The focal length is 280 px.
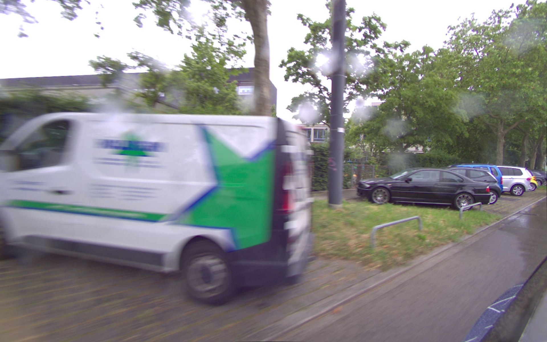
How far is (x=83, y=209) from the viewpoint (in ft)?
10.8

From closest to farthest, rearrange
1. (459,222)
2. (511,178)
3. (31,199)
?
(31,199) < (459,222) < (511,178)

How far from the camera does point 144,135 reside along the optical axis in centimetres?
308

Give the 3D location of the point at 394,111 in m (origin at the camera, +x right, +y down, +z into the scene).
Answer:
(8.01, -3.50, 18.24)

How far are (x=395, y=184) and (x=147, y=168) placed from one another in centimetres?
904

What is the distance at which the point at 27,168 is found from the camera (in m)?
3.47

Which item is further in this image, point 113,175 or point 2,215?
point 2,215

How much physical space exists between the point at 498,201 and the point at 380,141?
22.1ft

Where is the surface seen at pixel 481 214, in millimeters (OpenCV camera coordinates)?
(6051, 1280, 8088)

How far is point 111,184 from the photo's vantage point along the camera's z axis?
3.13 m

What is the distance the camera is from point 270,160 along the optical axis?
272 centimetres

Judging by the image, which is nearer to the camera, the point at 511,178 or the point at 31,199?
the point at 31,199

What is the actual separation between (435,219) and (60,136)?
787 cm

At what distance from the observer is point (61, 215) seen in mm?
3346

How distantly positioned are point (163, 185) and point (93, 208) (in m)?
0.96

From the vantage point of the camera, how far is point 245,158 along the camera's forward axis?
2.79m

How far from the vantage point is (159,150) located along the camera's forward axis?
3000 mm

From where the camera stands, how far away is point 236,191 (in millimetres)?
2786

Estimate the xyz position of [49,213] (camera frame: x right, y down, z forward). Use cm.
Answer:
(-263, 52, 338)

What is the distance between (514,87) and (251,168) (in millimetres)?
24353

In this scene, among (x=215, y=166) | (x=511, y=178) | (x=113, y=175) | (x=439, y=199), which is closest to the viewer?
(x=215, y=166)

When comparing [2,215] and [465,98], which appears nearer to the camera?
[2,215]

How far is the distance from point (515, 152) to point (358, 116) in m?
39.1
